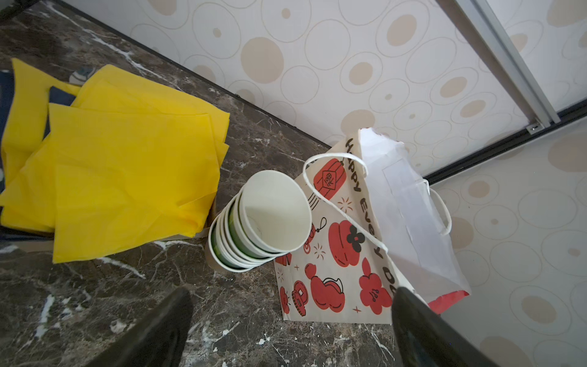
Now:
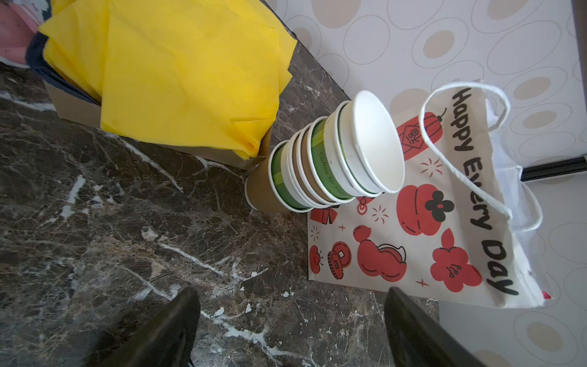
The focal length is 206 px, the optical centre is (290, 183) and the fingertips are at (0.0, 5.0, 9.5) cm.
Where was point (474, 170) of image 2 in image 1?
[364, 208]
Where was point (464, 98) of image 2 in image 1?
[350, 147]
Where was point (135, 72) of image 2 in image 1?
[83, 198]
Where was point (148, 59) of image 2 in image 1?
[93, 184]
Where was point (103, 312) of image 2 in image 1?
out of view
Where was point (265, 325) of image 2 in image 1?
out of view
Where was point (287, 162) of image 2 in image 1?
[218, 238]
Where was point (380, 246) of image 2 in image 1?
[324, 281]
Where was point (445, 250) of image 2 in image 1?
[366, 277]
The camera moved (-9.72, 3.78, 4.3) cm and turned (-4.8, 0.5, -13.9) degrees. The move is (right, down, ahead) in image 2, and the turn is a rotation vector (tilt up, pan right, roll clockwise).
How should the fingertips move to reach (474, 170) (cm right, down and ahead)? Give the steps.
In image 1: (364, 208)
Lens distortion: small
Without the rotation = (364, 208) rotated by (4.8, -0.5, 13.9) degrees = (355, 207)
Shift in x = 355 - 474 = -119 px
Pixels from centre = 355 - 290 = 65 px
Depth = (focal length × move right - pixels from centre × move ahead) / shift = (206 × (-9.72) - 65 × 4.3) / (-119) = (-2002.32 - 279.5) / (-119) = -2281.82 / (-119) = 19.2 cm
Right of the camera = (x - centre x) × depth / focal length = (474 - 290) × 19.2 / 206 = 17.1 cm
Down from the camera = (y - centre y) × depth / focal length = (170 - 183) × 19.2 / 206 = -1.2 cm
Offset = (right, down, depth) - fingertips = (17.1, -1.2, 19.2) - (0.0, 5.0, 9.5) = (17.1, -6.2, 9.7) cm
Between the fingers? no
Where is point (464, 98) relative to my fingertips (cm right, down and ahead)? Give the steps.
In image 1: (350, 147)
Lens distortion: small
Without the rotation = (350, 147) rotated by (4.8, -0.5, 13.9) degrees = (358, 145)
Shift in x = 358 - 464 = -106 px
Pixels from centre = 358 - 290 = 68 px
Depth = (focal length × move right - pixels from centre × move ahead) / shift = (206 × (-9.72) - 68 × 4.3) / (-106) = (-2002.32 - 292.4) / (-106) = -2294.72 / (-106) = 21.6 cm
Right of the camera ≈ 18.2 cm
Down from the camera ≈ -8.3 cm
Offset = (right, down, depth) - fingertips = (18.2, -8.3, 21.6) - (0.0, 5.0, 9.5) = (18.2, -13.3, 12.1) cm
Between the fingers? no
